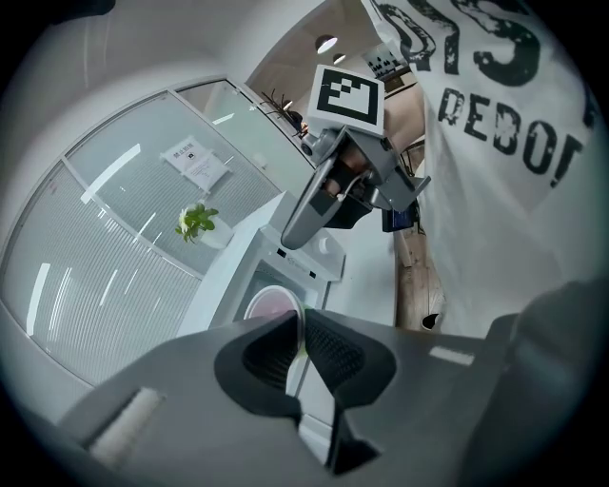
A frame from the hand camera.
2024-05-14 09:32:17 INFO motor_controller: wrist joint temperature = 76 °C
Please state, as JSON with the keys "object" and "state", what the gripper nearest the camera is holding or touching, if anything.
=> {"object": "round, pinkish item with a pale rim", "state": "apparently gripped at its edge"}
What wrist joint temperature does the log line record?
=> The log line records a wrist joint temperature of 76 °C.
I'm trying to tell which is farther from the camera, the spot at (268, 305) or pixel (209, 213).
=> pixel (209, 213)
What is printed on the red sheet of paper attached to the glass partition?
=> The sheet of paper on the glass partition is white rather than red, and its print is not legible.
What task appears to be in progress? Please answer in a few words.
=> Handling a round, pinkish item at an open white box
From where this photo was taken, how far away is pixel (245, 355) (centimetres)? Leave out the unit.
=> 4.8
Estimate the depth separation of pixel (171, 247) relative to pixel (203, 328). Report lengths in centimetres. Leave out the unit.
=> 53.5
